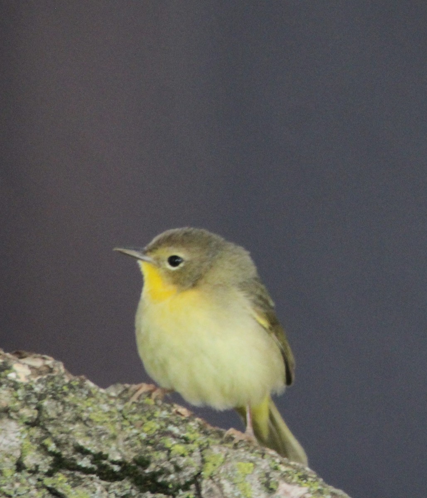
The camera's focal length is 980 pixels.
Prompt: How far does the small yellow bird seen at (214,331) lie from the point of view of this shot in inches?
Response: About 11.8 inches.

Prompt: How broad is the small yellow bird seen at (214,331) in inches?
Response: About 1.8 inches.

